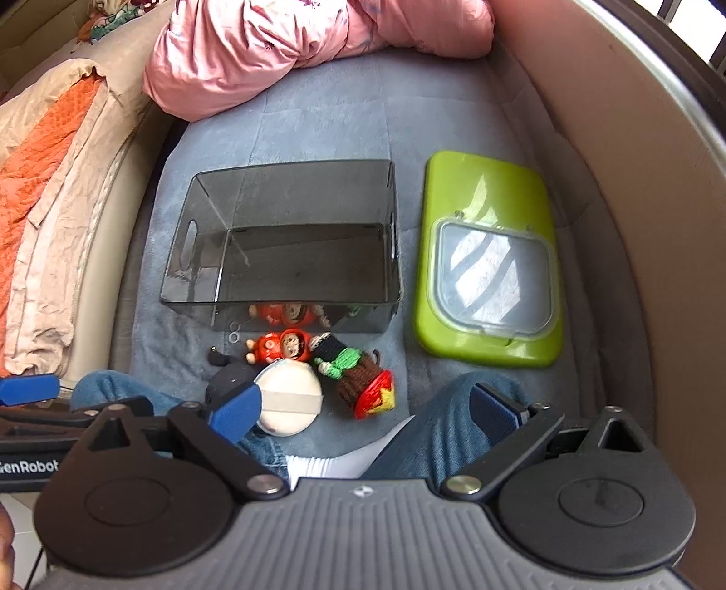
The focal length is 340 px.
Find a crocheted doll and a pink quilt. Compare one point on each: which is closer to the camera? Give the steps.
Crocheted doll: at (364, 384), depth ≈ 42.8 cm
Pink quilt: at (218, 52), depth ≈ 50.6 cm
Depths: 42.8 < 50.6
Answer: crocheted doll
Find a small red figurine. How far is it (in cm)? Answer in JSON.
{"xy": [291, 345], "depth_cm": 47.2}
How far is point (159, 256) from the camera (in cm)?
53.2
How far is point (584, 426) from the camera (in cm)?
7.7
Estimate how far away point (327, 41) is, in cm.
60.1
